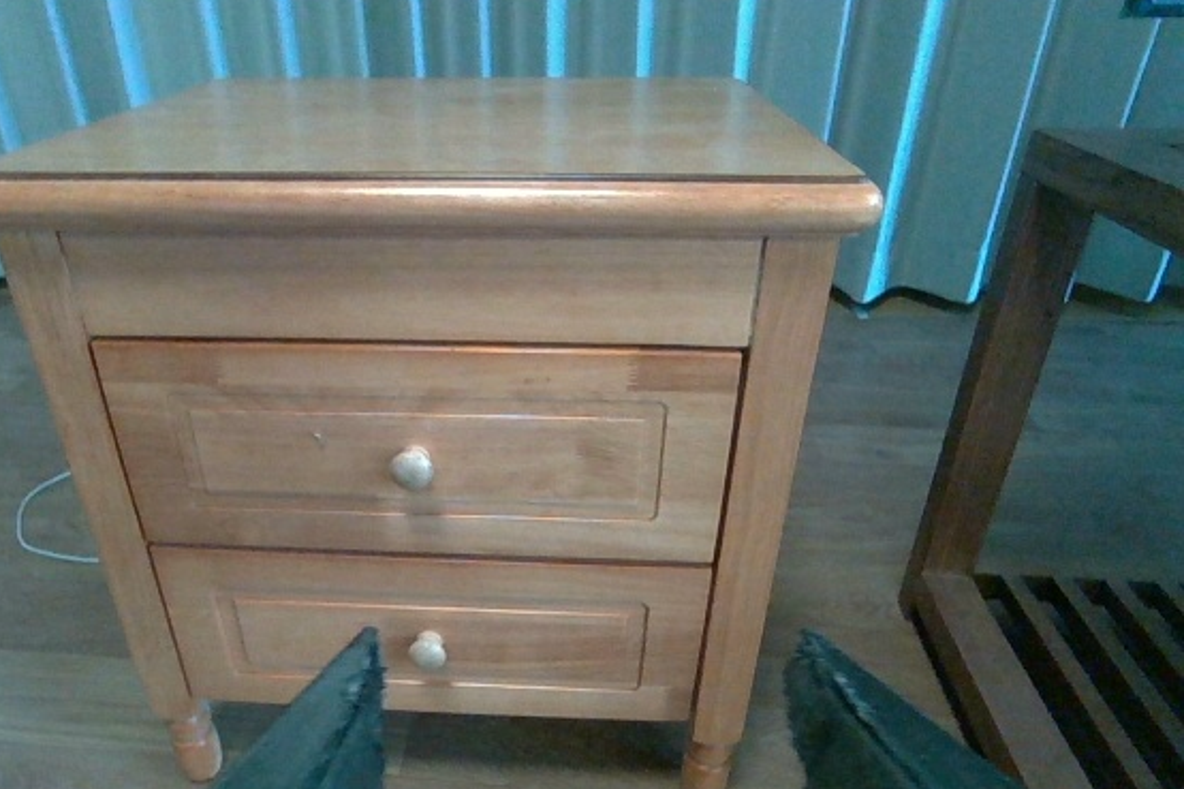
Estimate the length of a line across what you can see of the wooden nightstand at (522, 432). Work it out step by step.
True size ≈ 43.6 cm
Endpoints: (54, 409), (797, 446)
Apparent size = √((797 - 54)² + (446 - 409)²) = 744 px
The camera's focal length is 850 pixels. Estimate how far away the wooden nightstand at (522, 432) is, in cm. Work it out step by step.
Distance from the camera = focal length × true size / apparent size = 850 × 43.6 / 744 = 49.8 cm
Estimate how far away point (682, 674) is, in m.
0.588
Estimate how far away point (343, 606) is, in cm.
57.3
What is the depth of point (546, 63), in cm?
147.7
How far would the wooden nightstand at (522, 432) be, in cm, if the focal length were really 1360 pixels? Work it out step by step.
Distance from the camera = focal length × true size / apparent size = 1360 × 43.6 / 744 = 79.7 cm
